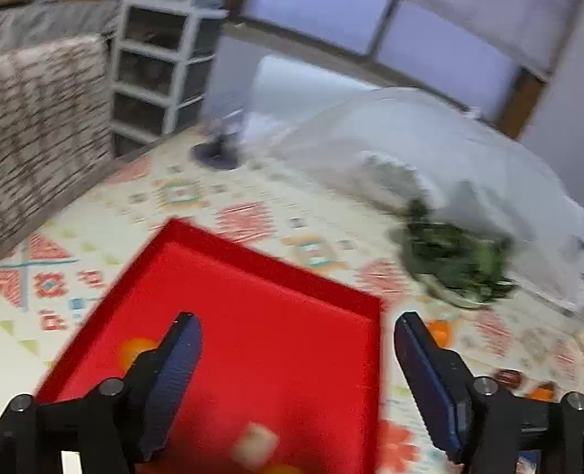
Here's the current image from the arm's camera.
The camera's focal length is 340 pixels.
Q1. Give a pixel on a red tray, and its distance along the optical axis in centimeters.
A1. (x=278, y=296), 33.4 cm

